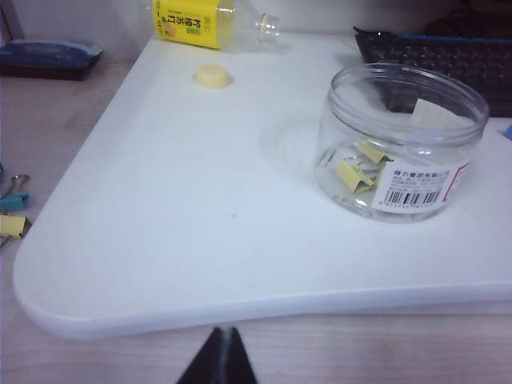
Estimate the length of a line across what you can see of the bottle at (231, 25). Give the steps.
Actual span: about 15.3 cm
Edges: (154, 25), (276, 25)
Span in pixels = 276 - 154 = 122 px
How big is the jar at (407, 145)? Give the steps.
Actual span: about 9.2 cm
Edges: (321, 123), (468, 162)
Span in pixels = sqrt((468 - 321)^2 + (162 - 123)^2) = 152 px
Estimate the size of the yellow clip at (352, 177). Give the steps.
Actual span: about 2.3 cm
Edges: (339, 165), (366, 190)
Span in pixels = sqrt((366 - 339)^2 + (190 - 165)^2) = 37 px
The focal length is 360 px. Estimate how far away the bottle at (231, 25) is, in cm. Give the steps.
Depth = focal length * actual span / span in pixels = 360 * 15.3 / 122 = 45.1 cm
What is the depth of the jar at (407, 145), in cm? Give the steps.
Depth = focal length * actual span / span in pixels = 360 * 9.2 / 152 = 21.8 cm
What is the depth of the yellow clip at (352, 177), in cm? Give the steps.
Depth = focal length * actual span / span in pixels = 360 * 2.3 / 37 = 22.4 cm
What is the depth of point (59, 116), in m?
0.426
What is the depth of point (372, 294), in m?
0.202
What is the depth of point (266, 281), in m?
0.200
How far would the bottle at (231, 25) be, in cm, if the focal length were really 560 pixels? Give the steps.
Depth = focal length * actual span / span in pixels = 560 * 15.3 / 122 = 70.2 cm
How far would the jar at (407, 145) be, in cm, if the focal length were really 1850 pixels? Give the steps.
Depth = focal length * actual span / span in pixels = 1850 * 9.2 / 152 = 112.0 cm
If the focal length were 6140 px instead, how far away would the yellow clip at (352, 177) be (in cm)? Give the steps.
Depth = focal length * actual span / span in pixels = 6140 * 2.3 / 37 = 381.7 cm
